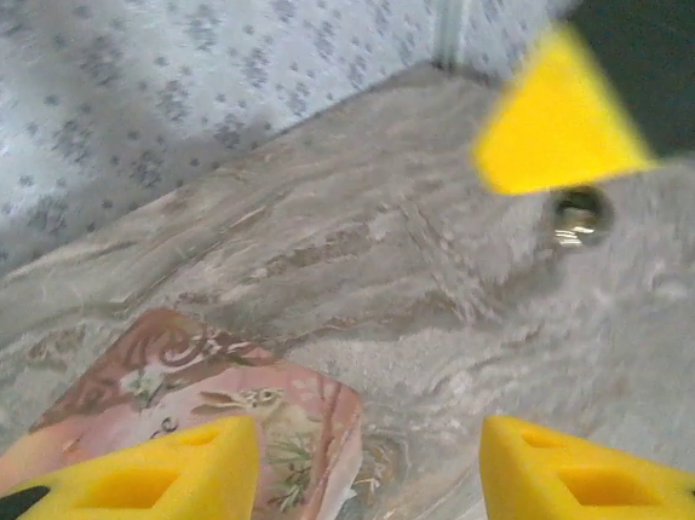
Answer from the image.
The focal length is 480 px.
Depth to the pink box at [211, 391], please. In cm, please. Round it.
Roughly 30 cm from the viewpoint.
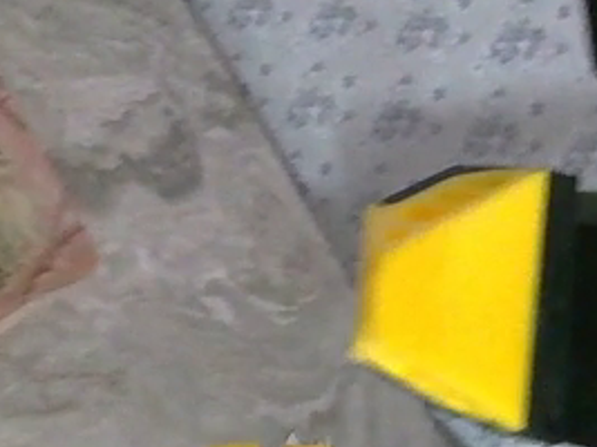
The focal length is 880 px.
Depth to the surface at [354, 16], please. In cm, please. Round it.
Roughly 81 cm from the viewpoint.
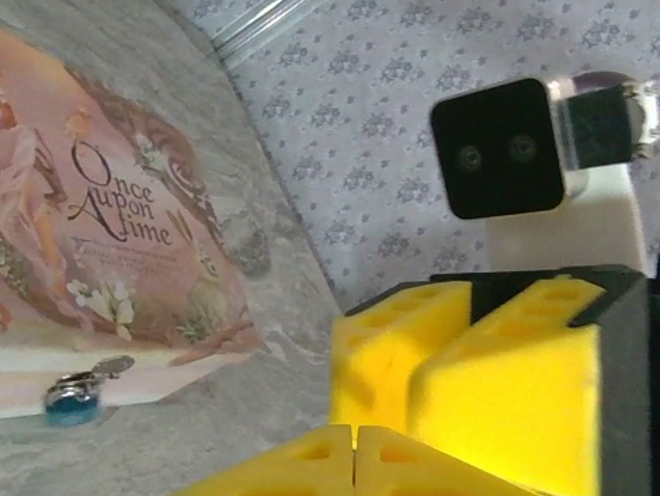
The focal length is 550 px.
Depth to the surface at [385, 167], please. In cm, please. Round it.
Roughly 81 cm from the viewpoint.
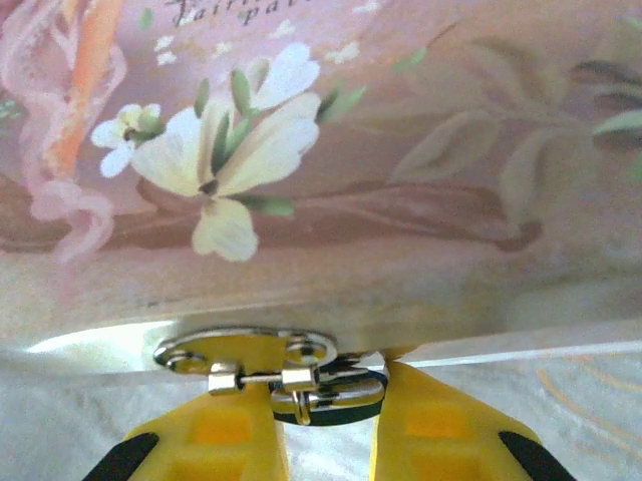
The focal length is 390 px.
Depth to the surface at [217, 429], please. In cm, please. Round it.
Roughly 7 cm from the viewpoint.
